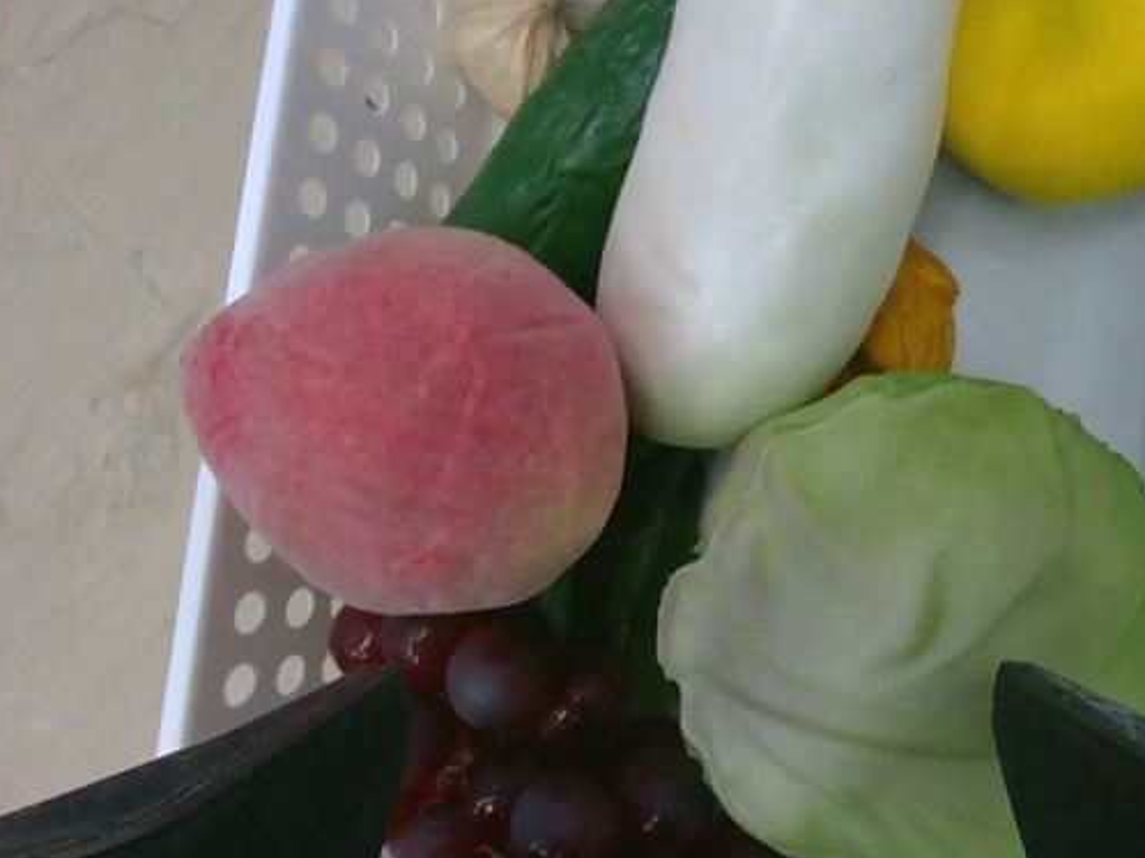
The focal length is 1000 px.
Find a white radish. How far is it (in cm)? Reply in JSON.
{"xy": [785, 155], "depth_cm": 17.5}
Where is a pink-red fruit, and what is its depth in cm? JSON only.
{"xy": [405, 408], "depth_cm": 15.5}
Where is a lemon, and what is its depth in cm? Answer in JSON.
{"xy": [1118, 1], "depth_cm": 18.3}
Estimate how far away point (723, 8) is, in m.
0.175
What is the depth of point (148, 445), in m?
0.301
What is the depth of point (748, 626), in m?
0.166
